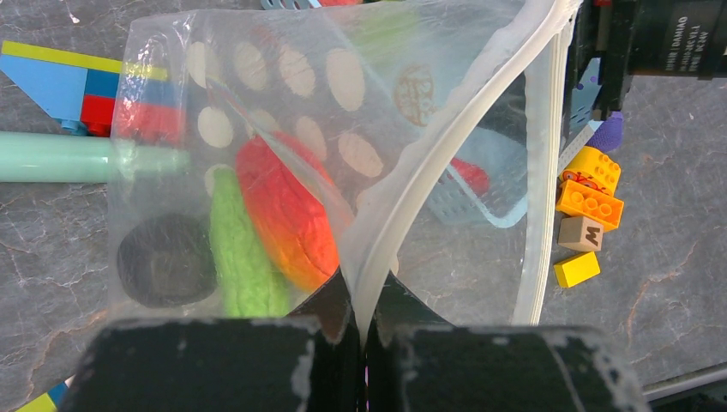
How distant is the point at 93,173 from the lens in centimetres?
25.3

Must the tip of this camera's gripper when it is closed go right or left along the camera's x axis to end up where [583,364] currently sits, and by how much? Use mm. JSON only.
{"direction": "right", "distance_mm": 20}

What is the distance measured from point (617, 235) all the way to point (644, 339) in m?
0.123

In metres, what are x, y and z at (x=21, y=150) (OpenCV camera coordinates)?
(-0.223, -0.036, 0.235)

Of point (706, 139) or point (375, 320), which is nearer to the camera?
point (375, 320)

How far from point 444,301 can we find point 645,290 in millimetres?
274

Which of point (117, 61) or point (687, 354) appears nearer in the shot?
point (117, 61)

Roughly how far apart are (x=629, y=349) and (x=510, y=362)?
50.0 centimetres

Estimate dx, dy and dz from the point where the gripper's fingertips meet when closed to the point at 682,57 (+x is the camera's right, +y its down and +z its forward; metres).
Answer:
(0.165, -0.096, 0.042)

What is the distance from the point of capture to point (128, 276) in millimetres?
264

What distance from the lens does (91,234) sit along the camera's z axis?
26.6 cm

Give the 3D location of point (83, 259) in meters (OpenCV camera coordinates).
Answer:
(-0.204, 0.037, 0.262)

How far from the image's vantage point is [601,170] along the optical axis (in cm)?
38.8

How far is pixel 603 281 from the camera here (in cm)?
41.8

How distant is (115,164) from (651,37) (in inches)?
13.27

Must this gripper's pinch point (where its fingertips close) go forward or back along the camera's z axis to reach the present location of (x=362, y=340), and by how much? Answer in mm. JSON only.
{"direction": "back", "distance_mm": 80}

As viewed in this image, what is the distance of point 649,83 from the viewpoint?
0.494 m

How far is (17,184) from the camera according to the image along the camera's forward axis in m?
0.256

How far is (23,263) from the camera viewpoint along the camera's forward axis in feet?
0.823

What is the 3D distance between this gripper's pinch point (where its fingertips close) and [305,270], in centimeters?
7.1

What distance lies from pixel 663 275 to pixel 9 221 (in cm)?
64.5

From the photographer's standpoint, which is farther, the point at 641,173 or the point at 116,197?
the point at 641,173

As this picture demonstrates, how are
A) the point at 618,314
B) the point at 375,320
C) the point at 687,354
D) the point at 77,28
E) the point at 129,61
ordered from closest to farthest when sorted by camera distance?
the point at 375,320 < the point at 129,61 < the point at 77,28 < the point at 618,314 < the point at 687,354

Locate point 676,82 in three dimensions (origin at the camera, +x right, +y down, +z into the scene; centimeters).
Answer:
(43.1, -17.4, 51.4)

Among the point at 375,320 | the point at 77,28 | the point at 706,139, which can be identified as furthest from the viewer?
the point at 706,139

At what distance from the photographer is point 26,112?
0.864 ft
